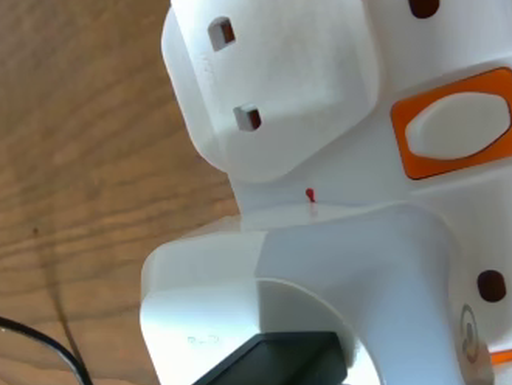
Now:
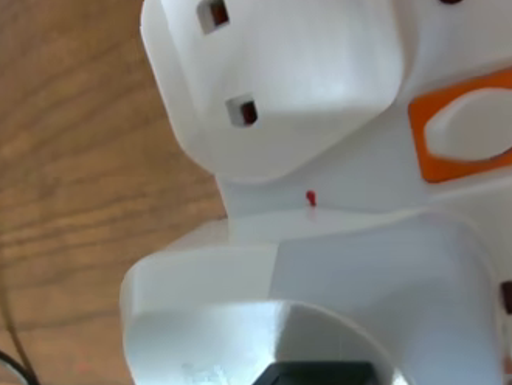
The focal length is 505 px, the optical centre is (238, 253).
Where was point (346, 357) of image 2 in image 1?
[317, 328]
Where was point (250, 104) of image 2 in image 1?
[255, 111]
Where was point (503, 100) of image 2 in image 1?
[477, 102]
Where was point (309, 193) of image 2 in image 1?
[308, 190]
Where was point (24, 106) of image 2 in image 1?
[73, 117]
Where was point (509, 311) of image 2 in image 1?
[487, 299]
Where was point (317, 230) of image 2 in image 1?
[305, 221]
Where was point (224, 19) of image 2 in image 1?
[231, 37]
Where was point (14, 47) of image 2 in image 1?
[65, 66]
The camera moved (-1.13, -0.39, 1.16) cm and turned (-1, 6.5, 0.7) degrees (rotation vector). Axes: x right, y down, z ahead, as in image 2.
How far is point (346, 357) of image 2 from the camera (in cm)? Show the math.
In image 1: (317, 328)
Lens distortion: small
With the camera's turn undone = (317, 328) rotated by (1, -6.5, -0.7) degrees = (260, 318)
Disparity in x = 260 - 346 = -86 px
Pixels from centre = 260 - 238 = 22 px
Depth = (focal length · move right - pixels from centre · move ahead) / disparity = (505 · (-1.13) - 22 · 1.16) / (-86) = (-570.65 - 25.52) / (-86) = -596.17 / (-86) = 6.9 cm
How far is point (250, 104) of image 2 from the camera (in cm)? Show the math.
In image 1: (255, 111)
Lens distortion: small
With the camera's turn undone = (255, 111) rotated by (1, -6.5, -0.7) degrees = (196, 101)
Disparity in x = 196 - 250 = -54 px
Pixels from centre = 196 - 238 = -42 px
Depth = (focal length · move right - pixels from centre · move ahead) / disparity = (505 · (-1.13) - (-42) · 1.16) / (-54) = (-570.65 - (-48.72)) / (-54) = -521.93 / (-54) = 9.7 cm
